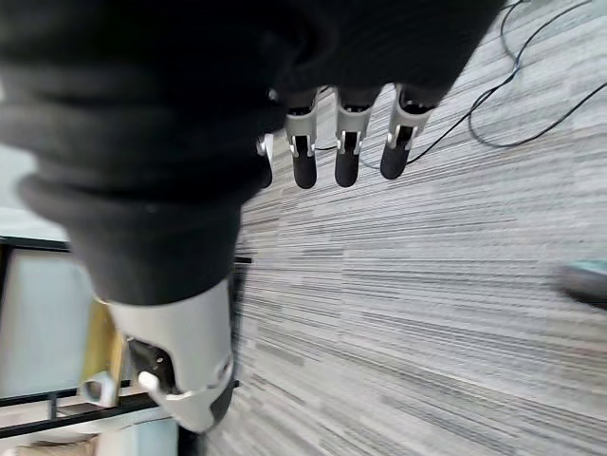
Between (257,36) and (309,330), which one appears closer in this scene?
(257,36)

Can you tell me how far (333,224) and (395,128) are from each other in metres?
0.801

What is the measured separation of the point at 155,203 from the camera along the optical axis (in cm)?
5.3

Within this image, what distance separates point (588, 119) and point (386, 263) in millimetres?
456

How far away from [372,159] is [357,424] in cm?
70.8

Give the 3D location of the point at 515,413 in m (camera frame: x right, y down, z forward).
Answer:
(0.394, 0.300, 0.521)

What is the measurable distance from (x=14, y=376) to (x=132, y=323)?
4.435 ft

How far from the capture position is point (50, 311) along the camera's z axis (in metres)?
1.068

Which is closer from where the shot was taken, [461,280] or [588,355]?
[588,355]

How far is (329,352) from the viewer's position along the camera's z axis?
2.848 ft

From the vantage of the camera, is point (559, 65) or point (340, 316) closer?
point (559, 65)

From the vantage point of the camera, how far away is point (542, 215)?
532mm

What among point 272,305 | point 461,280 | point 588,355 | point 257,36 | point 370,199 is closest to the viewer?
point 257,36

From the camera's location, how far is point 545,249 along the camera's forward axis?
52.2 centimetres

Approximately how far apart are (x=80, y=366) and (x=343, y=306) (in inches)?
39.77

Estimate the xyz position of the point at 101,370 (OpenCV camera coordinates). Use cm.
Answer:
(-70.7, 47.9, 111.1)

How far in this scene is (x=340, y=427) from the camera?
808mm

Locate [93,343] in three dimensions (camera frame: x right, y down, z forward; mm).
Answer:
(-734, 374, 1105)

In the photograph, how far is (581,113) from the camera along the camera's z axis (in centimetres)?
50.1

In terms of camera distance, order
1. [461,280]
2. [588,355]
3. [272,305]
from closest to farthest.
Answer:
[588,355], [461,280], [272,305]

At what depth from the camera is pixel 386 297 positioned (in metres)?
0.753

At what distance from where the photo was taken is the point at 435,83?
0.234ft

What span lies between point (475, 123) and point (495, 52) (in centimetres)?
15.0
